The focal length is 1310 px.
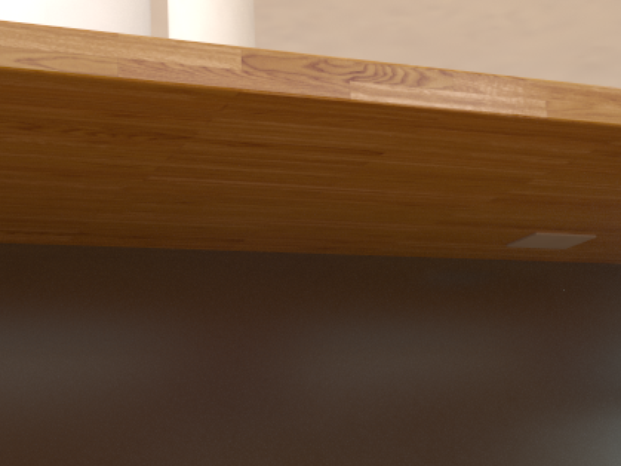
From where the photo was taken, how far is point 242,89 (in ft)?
4.36

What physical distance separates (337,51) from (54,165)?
656 centimetres

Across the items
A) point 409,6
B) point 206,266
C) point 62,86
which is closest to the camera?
point 62,86

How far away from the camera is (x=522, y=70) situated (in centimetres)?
838

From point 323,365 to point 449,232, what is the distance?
29cm

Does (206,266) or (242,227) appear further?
(206,266)

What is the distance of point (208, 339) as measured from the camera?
6.64 ft

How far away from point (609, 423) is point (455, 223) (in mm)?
558

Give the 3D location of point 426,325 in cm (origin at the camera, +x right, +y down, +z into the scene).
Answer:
(19, 15, 217)

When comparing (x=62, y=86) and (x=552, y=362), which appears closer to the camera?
(x=62, y=86)

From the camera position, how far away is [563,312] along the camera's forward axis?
7.50 ft

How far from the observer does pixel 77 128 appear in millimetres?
1421

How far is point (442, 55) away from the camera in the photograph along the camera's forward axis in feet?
26.6

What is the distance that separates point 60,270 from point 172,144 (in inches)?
21.0

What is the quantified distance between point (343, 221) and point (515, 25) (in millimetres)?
6044

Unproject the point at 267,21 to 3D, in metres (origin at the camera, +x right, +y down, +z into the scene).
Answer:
(-0.24, -1.21, 7.56)

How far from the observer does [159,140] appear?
1476 mm

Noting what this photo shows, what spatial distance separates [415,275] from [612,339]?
0.40 metres

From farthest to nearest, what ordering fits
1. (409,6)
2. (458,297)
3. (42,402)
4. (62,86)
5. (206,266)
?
(409,6) → (458,297) → (206,266) → (42,402) → (62,86)

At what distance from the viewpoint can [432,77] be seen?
4.66ft

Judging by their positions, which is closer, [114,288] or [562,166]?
[562,166]

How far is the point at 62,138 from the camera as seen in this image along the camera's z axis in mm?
1455

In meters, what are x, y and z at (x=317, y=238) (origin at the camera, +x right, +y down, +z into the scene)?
(0.01, 0.01, 2.01)
